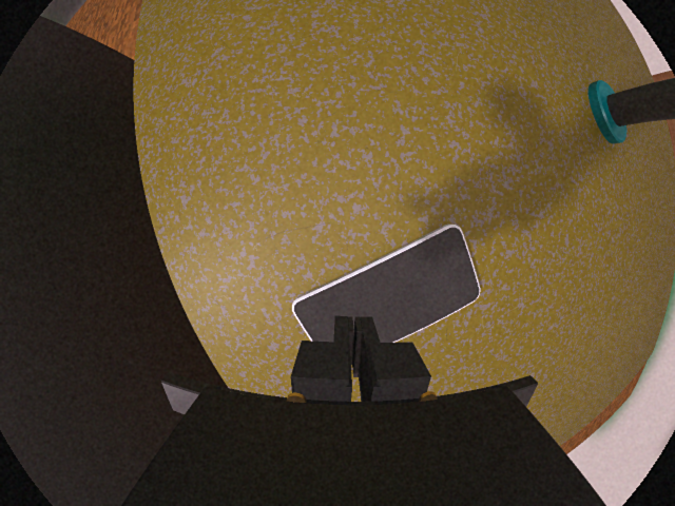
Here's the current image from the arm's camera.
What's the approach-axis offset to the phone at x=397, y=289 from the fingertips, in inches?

3.0 inches.

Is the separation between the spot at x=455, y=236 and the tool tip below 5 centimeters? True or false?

False.

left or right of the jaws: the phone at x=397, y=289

Right.

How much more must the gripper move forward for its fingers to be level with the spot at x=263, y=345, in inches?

3.7 inches.

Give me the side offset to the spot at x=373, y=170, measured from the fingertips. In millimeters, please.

20 millimeters right.

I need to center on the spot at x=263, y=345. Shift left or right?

Left.

